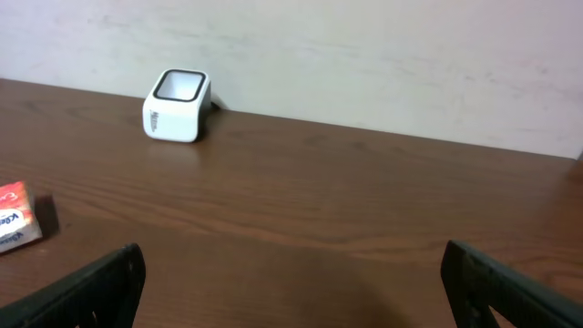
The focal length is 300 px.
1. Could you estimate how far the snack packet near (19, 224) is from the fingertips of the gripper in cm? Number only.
29.9
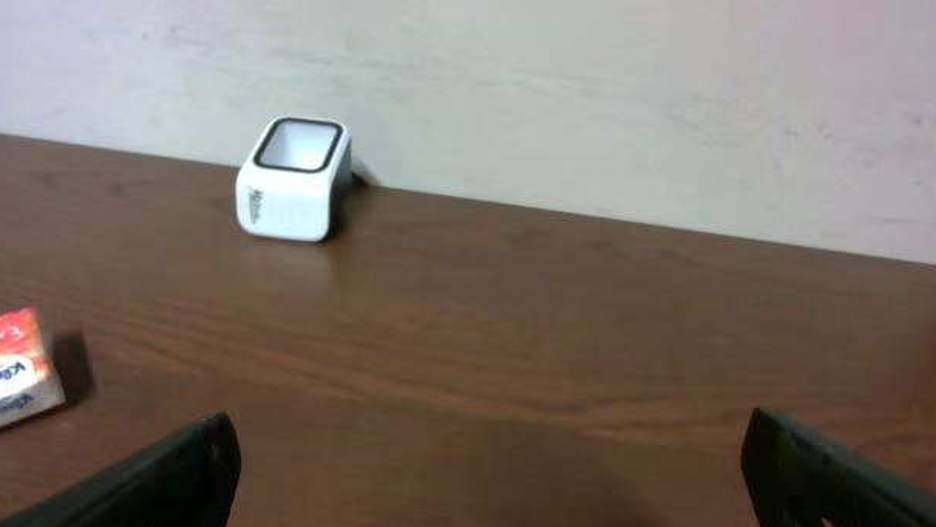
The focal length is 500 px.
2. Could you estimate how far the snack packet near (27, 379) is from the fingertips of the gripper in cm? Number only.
29.9
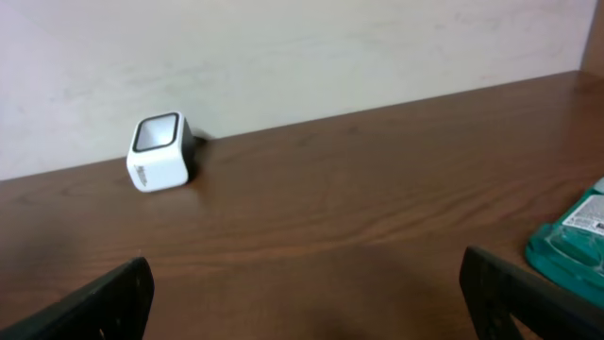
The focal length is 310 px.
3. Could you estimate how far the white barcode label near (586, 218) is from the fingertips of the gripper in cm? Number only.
29.1
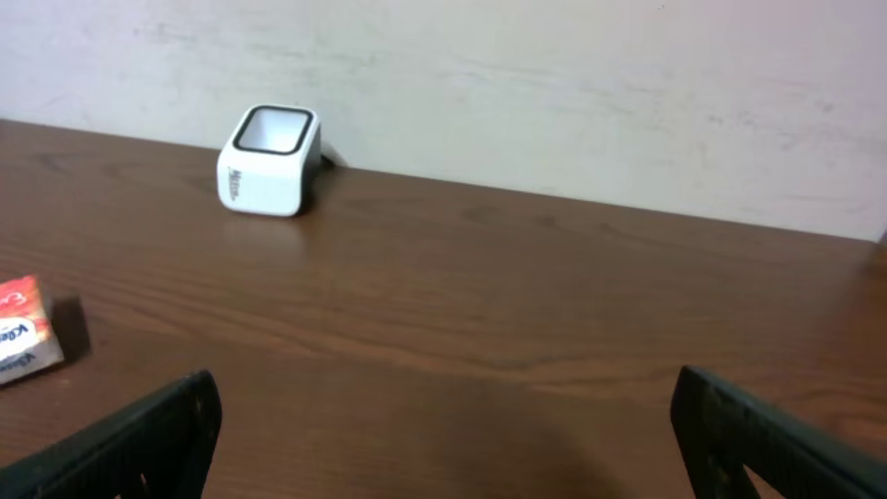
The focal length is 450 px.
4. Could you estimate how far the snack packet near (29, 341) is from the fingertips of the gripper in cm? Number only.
29.9
